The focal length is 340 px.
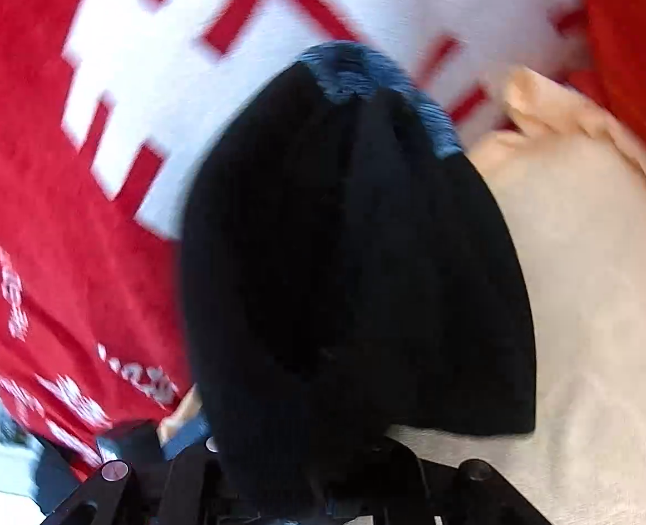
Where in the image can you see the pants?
(345, 266)

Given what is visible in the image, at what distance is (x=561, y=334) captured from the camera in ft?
0.482

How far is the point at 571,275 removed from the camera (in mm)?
150

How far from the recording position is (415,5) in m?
0.135

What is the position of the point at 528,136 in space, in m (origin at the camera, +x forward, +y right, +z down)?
(0.181, 0.134, -0.083)

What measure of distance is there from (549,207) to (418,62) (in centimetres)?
11.0

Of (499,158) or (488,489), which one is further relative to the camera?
(499,158)

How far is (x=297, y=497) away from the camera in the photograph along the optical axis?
66 millimetres

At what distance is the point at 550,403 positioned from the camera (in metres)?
0.139

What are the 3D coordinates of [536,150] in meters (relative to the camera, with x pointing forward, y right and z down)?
(0.177, 0.136, -0.072)

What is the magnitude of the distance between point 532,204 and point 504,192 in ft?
0.071

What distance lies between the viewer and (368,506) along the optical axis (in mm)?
60

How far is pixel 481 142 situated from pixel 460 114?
0.026 meters

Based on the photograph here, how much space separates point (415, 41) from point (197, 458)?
20.2 cm

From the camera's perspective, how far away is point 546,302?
0.521 feet

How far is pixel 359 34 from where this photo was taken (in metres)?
0.148

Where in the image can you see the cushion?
[607,356]

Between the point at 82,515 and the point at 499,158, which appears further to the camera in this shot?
the point at 499,158
